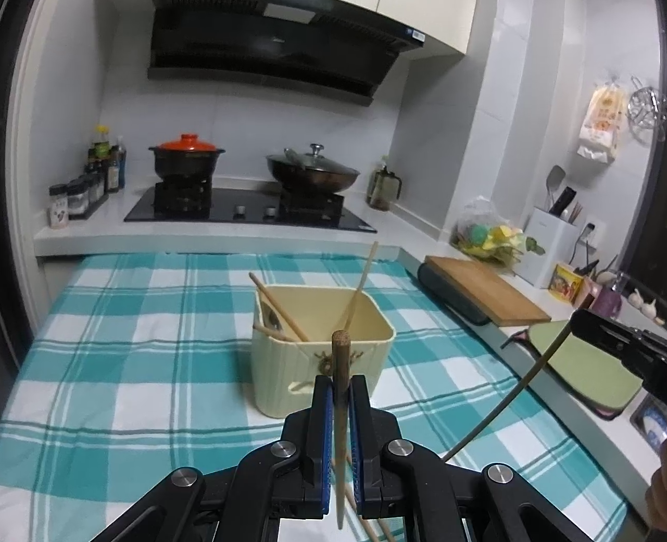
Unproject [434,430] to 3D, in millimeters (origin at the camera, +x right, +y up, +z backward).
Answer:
(141, -219, -391)

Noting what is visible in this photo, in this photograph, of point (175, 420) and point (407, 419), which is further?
point (407, 419)

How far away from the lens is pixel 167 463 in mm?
265

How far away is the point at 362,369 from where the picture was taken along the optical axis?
36.5cm

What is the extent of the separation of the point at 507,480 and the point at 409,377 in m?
0.450

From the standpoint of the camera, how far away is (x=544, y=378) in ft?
1.520

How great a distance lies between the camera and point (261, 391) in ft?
1.163

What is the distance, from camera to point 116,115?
91.2 centimetres

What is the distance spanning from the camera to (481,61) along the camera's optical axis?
0.846m

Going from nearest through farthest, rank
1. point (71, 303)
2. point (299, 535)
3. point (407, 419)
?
1. point (299, 535)
2. point (407, 419)
3. point (71, 303)

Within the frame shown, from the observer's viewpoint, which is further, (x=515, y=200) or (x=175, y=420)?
(x=515, y=200)

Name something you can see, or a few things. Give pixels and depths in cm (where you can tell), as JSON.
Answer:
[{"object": "red-lidded pot", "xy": [187, 159], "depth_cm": 82.3}, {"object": "cream bin", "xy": [288, 370], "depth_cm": 33.3}, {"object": "lidded wok", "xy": [312, 169], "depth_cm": 91.8}, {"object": "brown chopstick", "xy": [341, 370]}]

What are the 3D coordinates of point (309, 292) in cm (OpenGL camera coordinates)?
(-3.4, -2.9, -44.0)

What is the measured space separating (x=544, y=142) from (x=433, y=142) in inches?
16.54

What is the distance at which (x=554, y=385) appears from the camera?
1.443 feet

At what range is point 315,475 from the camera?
6.9 cm

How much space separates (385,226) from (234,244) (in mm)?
553

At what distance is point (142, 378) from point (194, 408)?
0.092m
